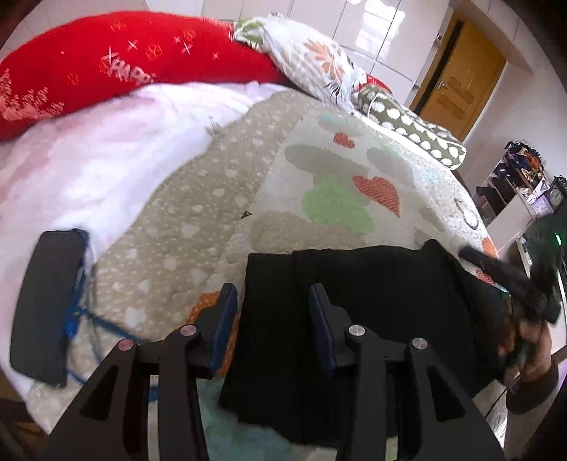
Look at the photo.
Operator: Along the camera's viewing axis, how much farther is point (x=416, y=183) than point (x=140, y=161)?
Robot: Looks like 0.147 m.
Operator: is point (x=161, y=269) closer than 0.08 m to the camera
(Y/N)
Robot: N
Operator: How far does point (x=237, y=171) sit from point (x=161, y=269)?
Robot: roughly 0.152 m
Operator: What's the depth to point (x=237, y=171)?
Robot: Roughly 0.262 m from the viewpoint.
Operator: Tell me the depth offset from point (x=224, y=337) to point (x=327, y=160).
Robot: It's 0.249 m farther away.
Operator: Estimate the camera's range to point (x=256, y=401).
Robot: It's roughly 0.107 m from the lens.
Operator: Let me check the distance from point (x=256, y=401) to point (x=140, y=161).
Robot: About 0.288 m, straight-line.
Operator: Please compute the straight-line distance between point (x=327, y=160) and point (x=224, y=337).
Robot: approx 0.315 m
